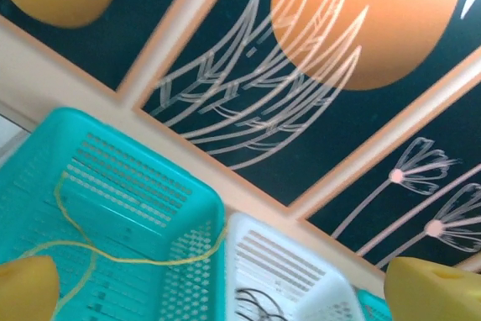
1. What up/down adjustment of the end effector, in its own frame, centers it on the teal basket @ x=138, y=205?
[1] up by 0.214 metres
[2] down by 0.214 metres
[2]
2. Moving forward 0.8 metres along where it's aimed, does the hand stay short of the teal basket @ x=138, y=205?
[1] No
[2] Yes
[1]
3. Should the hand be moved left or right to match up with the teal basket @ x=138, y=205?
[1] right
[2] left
[2]
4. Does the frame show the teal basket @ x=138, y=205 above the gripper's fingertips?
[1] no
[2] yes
[2]
